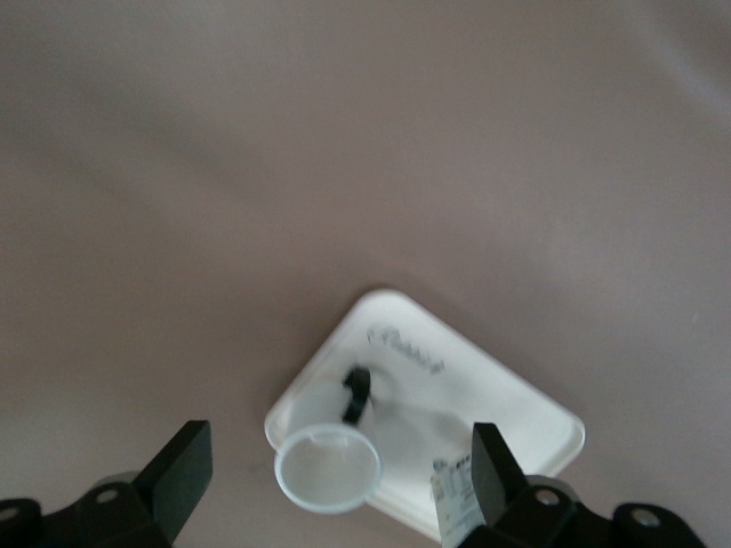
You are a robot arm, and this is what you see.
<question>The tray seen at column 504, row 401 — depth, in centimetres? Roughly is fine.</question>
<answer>The depth is 47 centimetres.</answer>
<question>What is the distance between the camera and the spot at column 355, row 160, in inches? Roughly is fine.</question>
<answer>About 15 inches.</answer>
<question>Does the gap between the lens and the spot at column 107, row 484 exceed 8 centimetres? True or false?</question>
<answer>True</answer>
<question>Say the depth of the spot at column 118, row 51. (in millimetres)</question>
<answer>Around 353 millimetres.</answer>
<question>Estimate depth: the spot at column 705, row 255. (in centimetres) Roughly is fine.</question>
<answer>I'd estimate 43 centimetres.</answer>
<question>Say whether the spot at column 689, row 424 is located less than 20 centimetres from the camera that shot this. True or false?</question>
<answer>False</answer>
